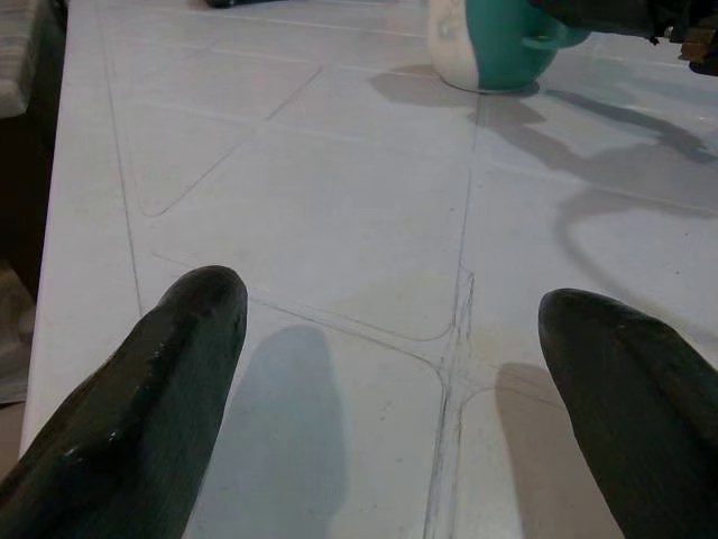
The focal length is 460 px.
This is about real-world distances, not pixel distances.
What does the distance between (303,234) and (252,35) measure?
26.8 centimetres

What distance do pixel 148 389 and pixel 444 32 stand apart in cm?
25.6

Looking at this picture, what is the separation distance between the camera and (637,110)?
252mm

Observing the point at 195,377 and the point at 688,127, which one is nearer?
the point at 195,377

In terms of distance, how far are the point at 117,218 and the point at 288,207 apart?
6.5cm

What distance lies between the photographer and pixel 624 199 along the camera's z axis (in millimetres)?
183

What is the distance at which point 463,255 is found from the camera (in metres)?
0.155

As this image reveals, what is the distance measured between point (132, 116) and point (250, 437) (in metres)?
0.207

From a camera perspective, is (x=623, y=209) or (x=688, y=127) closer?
(x=623, y=209)

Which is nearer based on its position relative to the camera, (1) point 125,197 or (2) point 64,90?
(1) point 125,197

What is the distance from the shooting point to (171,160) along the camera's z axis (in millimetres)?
209

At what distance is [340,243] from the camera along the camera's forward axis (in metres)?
0.162

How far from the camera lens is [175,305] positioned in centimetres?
7.7

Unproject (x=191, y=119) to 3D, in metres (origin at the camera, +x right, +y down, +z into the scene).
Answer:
(-0.092, -0.077, 0.242)

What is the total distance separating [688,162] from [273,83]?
0.225 meters

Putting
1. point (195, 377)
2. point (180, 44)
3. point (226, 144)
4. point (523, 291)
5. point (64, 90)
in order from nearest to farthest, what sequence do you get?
1. point (195, 377)
2. point (523, 291)
3. point (226, 144)
4. point (64, 90)
5. point (180, 44)

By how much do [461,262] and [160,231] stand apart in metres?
0.108

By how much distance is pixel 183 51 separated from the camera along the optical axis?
1.082 ft

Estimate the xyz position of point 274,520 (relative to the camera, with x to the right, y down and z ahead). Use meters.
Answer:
(-0.018, 0.051, 0.091)

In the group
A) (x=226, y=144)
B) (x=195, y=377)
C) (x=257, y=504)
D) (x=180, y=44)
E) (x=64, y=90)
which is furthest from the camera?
(x=180, y=44)

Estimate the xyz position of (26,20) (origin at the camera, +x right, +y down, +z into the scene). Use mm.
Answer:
(-269, -194, 366)

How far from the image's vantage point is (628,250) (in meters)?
0.157

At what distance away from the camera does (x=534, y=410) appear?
11.0 cm
